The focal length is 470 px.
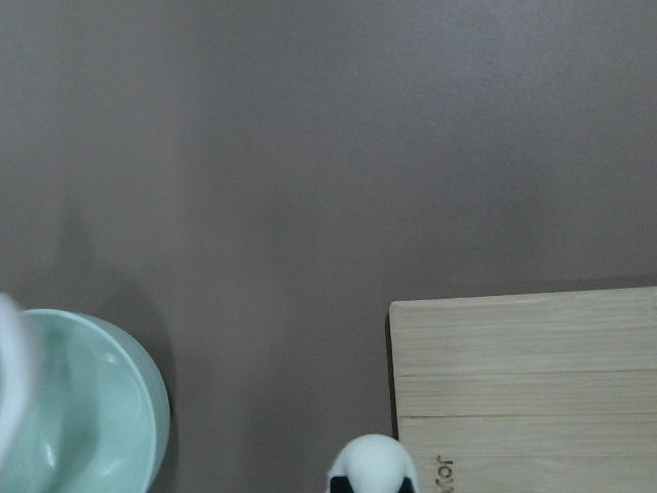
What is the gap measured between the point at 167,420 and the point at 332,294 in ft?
0.399

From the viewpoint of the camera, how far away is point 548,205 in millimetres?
272

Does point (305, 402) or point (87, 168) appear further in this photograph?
point (87, 168)

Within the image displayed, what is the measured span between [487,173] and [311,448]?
19.6 centimetres

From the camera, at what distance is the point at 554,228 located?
27.1 cm

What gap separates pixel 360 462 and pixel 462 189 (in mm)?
177

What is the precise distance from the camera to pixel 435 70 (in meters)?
0.286

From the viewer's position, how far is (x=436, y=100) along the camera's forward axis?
285 mm

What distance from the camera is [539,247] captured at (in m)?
0.272

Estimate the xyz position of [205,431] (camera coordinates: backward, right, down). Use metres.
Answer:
(-0.302, -0.079, 0.119)

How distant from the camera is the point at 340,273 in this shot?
0.291 m

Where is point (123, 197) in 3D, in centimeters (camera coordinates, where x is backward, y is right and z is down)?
(-31.8, -13.8, -3.2)

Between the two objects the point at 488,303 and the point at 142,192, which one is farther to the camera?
the point at 142,192

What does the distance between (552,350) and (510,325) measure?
2.6 centimetres

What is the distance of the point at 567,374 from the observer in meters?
0.258

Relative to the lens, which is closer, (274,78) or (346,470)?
(346,470)

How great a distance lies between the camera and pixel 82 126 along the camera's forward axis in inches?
12.81

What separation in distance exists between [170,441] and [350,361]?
129mm

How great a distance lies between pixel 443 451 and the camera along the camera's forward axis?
0.862 ft

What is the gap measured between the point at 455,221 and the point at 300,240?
0.310 feet

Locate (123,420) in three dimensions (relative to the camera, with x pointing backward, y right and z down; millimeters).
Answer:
(-305, -133, 113)

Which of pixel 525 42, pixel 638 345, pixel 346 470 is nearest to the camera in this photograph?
pixel 346 470

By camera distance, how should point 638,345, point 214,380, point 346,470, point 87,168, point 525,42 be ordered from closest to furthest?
point 346,470, point 638,345, point 525,42, point 214,380, point 87,168
